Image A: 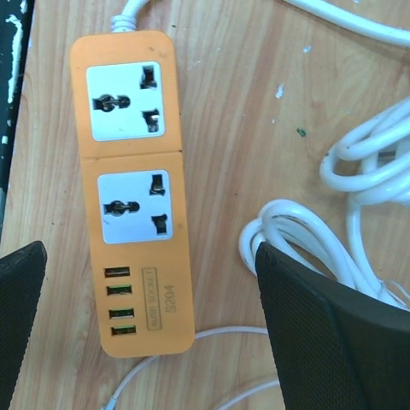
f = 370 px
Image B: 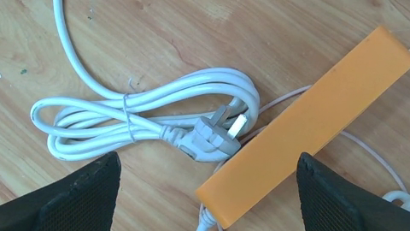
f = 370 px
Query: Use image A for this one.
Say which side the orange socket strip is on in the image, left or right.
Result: left
